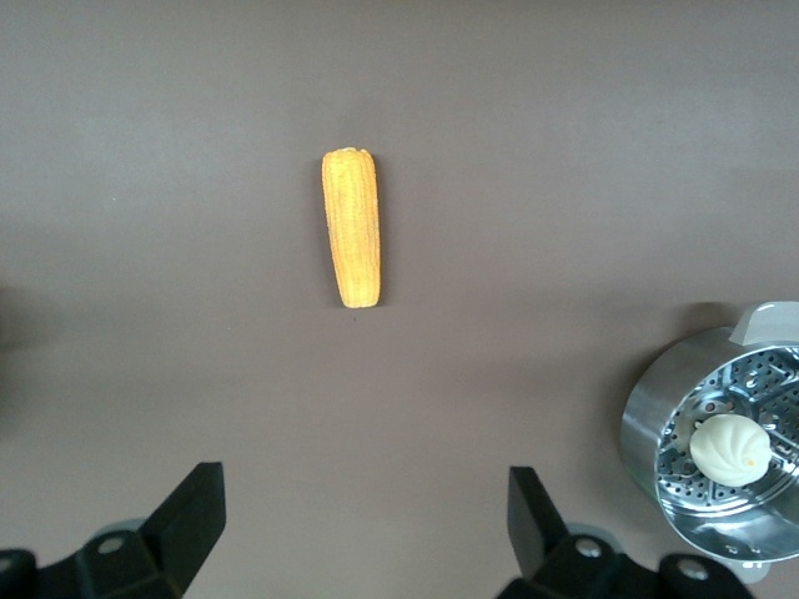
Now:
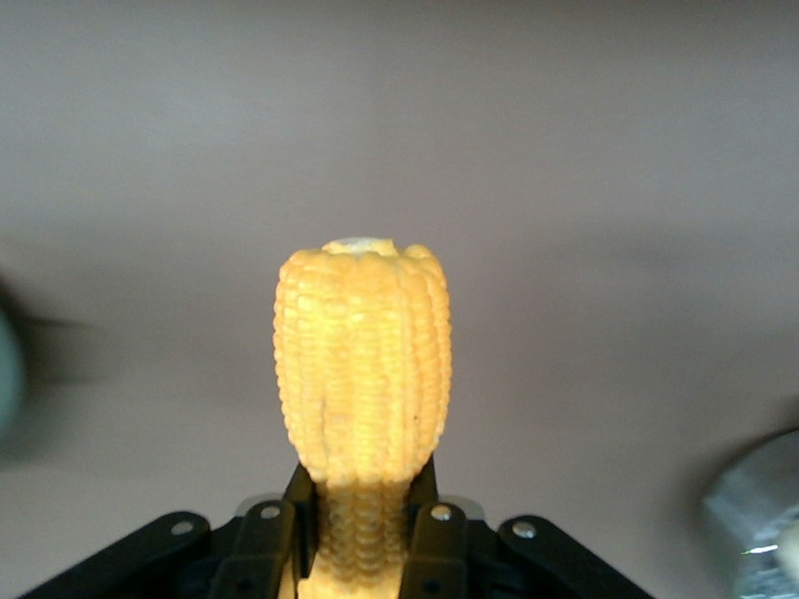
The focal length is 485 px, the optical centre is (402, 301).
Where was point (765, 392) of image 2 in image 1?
[658, 305]
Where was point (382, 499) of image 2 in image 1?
moved
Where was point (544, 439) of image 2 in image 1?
[468, 368]
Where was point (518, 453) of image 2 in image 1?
[445, 384]
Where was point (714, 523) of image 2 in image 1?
[630, 436]
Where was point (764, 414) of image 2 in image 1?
[659, 327]
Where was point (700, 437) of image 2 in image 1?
[608, 353]
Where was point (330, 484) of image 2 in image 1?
moved
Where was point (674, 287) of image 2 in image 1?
[567, 212]
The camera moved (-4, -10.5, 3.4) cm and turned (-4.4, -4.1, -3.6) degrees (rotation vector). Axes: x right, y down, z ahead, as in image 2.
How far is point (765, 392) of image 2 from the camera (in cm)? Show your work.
Same point in image 1: (658, 305)
Lens distortion: small
With the camera's turn undone = (658, 305) rotated by (4.4, 4.1, 3.6) degrees = (705, 285)
Shift in y = 285 - 392 = -107 px
Pixels from centre = 285 - 301 = -16 px
Depth = (focal length * move down - pixels from centre * move ahead) / shift = (485 * (-10.5) - (-16) * 3.4) / (-107) = (-5092.5 - (-54.4)) / (-107) = -5038.1 / (-107) = 47.1 cm
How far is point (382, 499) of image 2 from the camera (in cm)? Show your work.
Same point in image 1: it moved, so can't triangulate
Depth ≈ 12.9 cm
